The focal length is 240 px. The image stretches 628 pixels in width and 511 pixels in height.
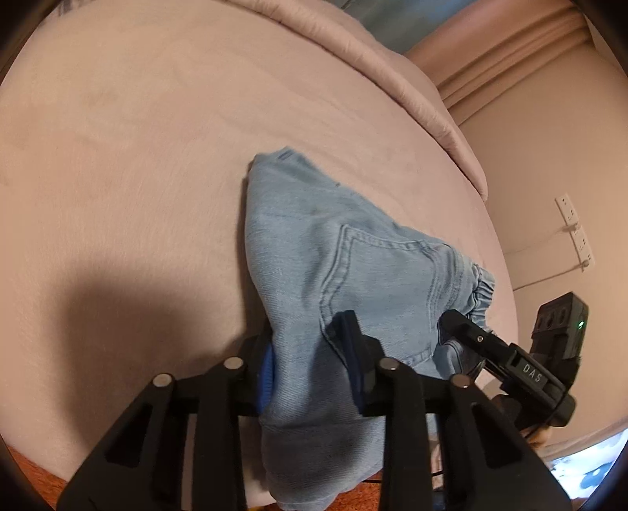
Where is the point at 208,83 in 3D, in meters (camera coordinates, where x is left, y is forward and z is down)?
(0.099, 0.169, -0.165)

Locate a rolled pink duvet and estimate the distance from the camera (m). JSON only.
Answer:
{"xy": [373, 59], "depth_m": 0.423}

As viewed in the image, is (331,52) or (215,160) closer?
(215,160)

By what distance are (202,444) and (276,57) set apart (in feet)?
1.363

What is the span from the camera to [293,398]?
96mm

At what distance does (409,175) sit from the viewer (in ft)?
1.153

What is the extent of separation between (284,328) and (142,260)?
0.260ft

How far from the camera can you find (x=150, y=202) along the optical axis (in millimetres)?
111

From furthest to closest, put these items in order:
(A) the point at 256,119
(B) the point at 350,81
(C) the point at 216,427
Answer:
(B) the point at 350,81
(A) the point at 256,119
(C) the point at 216,427

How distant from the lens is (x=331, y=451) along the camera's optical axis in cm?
8.6

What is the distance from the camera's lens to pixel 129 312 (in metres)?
0.087

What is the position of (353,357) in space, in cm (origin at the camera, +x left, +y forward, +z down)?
(-1.6, 8.5, 3.8)

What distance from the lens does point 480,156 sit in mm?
1144

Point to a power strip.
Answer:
(575,232)

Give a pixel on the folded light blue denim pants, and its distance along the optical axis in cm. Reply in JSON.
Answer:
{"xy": [326, 267], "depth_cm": 13.4}

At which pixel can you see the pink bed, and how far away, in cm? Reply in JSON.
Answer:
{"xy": [137, 157], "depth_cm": 11.2}

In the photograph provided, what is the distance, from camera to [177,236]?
115mm

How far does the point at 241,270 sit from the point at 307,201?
61mm

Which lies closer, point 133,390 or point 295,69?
point 133,390

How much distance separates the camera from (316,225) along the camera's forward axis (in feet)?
0.481

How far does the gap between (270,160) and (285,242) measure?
68 mm
